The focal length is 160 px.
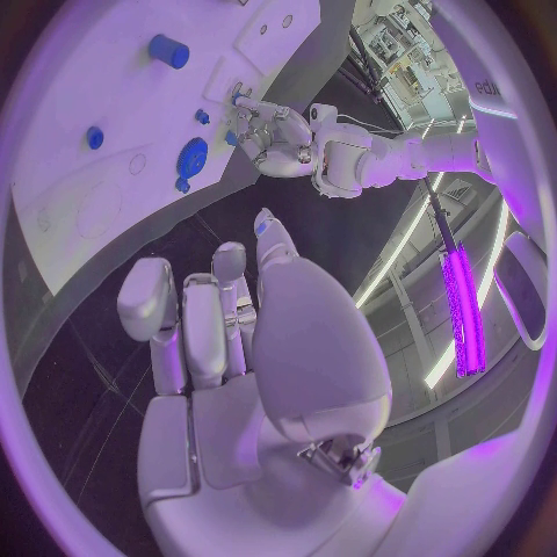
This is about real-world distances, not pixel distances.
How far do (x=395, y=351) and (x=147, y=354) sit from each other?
10.769ft

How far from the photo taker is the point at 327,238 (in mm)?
1144

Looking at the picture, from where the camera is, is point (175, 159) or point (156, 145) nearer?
point (156, 145)

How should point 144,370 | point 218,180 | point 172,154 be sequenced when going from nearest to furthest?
point 172,154
point 218,180
point 144,370

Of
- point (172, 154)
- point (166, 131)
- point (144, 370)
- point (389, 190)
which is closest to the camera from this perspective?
point (166, 131)

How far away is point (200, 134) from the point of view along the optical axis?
19.1 centimetres

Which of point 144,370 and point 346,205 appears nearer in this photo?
point 144,370

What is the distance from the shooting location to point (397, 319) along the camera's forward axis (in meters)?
2.233

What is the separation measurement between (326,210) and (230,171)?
2.897 feet

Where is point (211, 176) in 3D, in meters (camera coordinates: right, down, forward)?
(-0.146, -0.195, 0.329)

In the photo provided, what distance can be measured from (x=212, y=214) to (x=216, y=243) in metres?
0.177

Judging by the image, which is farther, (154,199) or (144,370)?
(144,370)

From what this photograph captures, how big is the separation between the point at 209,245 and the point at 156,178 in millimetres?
836

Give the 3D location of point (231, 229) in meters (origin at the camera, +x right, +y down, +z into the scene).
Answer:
(-0.290, -0.277, 1.058)

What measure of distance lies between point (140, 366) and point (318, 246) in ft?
4.049

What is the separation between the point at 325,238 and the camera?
1.144m

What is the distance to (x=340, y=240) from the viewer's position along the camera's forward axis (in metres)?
1.151

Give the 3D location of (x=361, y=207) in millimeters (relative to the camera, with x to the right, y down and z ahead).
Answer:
(713, -459, 1092)

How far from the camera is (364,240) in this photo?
1157 millimetres

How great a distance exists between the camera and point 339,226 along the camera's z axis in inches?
44.31

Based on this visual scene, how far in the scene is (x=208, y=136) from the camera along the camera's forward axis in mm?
213

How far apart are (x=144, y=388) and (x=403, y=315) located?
330.3 cm

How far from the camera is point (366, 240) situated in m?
1.156
